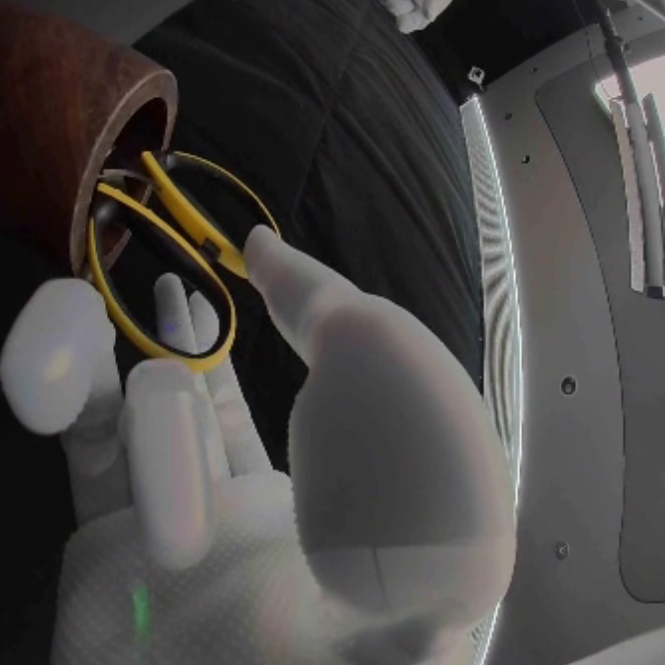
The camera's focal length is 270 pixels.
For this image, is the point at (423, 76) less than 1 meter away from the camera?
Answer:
No.
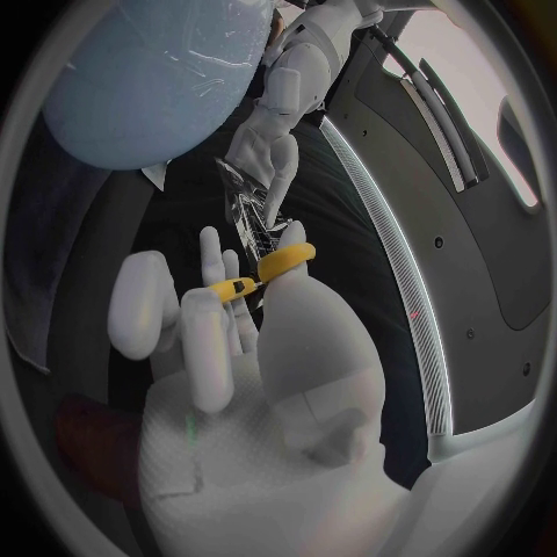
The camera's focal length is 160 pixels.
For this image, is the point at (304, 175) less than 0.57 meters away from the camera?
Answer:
No.
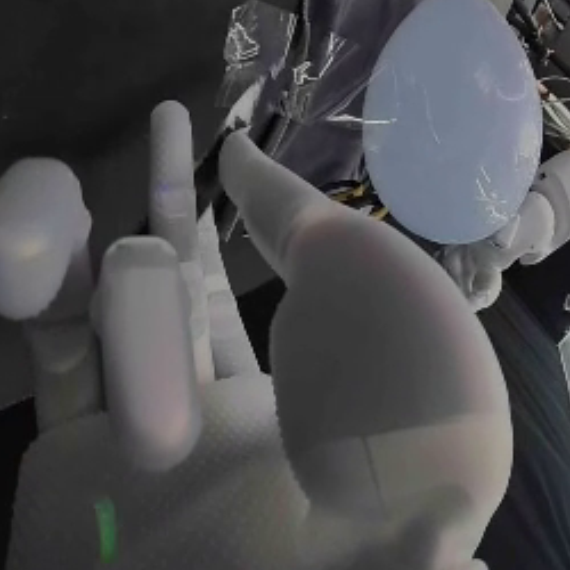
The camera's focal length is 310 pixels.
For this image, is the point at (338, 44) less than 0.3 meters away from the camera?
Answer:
Yes.
